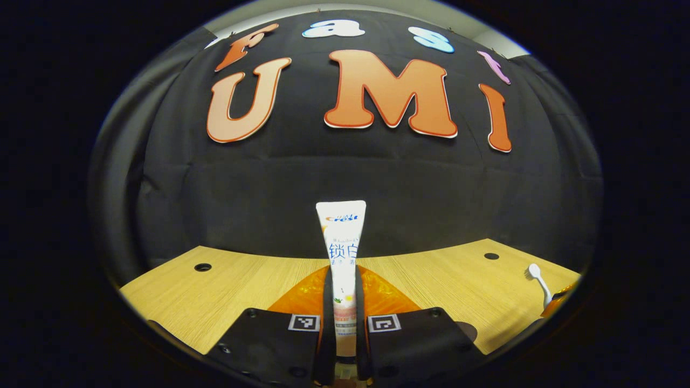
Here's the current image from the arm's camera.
From where this photo was taken, how far away is pixel (316, 305) (inches)? -> 3.2
What's farther from the viewpoint: pixel (455, 278) or pixel (393, 293)? -> pixel (455, 278)
From the camera's point of view, which is nearer: pixel (223, 248) or pixel (228, 92)? -> pixel (228, 92)
I want to know how far pixel (351, 143) is from pixel (223, 248). (in inches) -> 22.6
how far away is pixel (369, 258) from the camera in this shot
(in inches) -> 19.1
